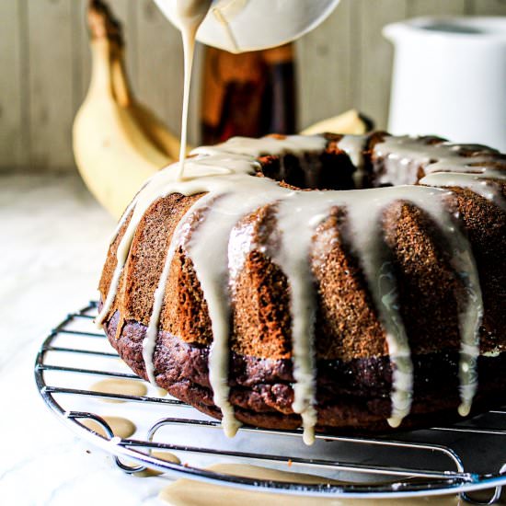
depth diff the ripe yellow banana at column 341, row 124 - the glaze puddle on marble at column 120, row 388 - 20.8cm
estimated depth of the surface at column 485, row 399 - 56.9cm
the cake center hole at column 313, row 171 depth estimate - 67.7cm
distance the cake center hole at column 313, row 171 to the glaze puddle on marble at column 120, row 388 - 16.1cm
